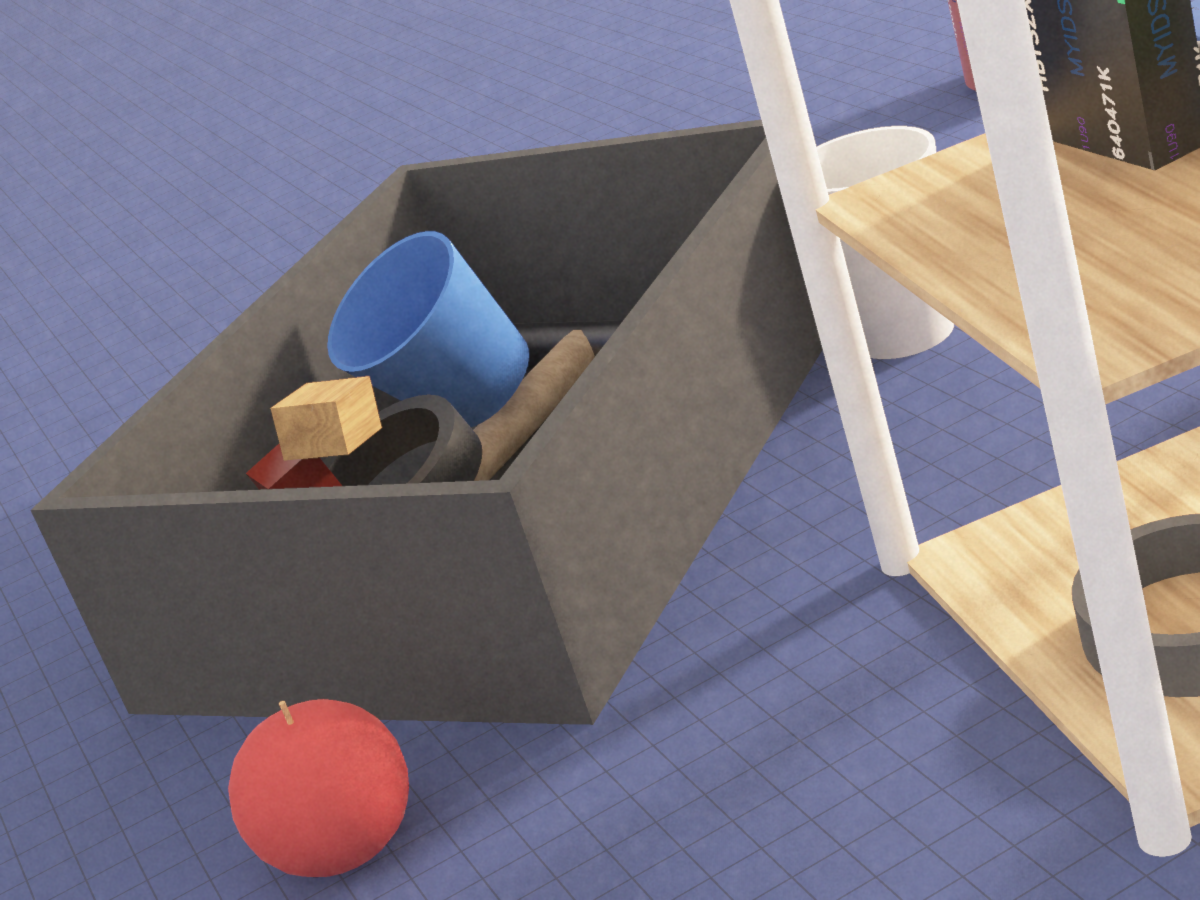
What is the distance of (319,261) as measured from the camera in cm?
116.2

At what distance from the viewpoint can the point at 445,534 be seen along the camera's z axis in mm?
873

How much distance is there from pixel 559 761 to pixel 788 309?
330 millimetres

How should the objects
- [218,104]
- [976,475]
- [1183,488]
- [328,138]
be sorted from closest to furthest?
[1183,488]
[976,475]
[328,138]
[218,104]

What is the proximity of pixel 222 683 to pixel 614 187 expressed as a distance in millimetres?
385

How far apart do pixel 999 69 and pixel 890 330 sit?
1.686 ft

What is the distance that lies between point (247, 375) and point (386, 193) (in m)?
0.177

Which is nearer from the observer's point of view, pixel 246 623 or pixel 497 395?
pixel 246 623

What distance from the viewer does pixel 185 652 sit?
980 mm

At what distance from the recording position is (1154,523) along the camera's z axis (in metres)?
0.856

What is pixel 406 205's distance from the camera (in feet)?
4.077

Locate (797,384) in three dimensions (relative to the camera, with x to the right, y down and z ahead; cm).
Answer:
(10.6, -3.5, 111.7)

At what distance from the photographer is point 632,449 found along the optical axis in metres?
0.943

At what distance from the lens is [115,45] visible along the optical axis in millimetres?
2315

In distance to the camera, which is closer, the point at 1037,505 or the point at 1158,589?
the point at 1158,589

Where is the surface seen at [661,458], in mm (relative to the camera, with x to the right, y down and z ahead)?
(29, 4, 969)

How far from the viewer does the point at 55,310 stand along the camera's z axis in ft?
5.199
